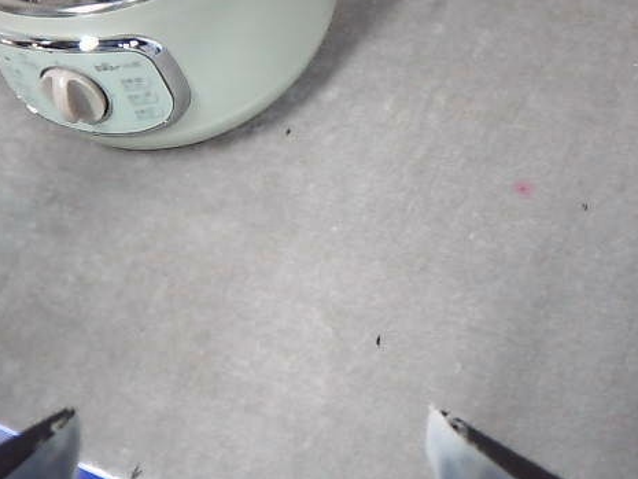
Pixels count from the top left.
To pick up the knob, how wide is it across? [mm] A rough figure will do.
38
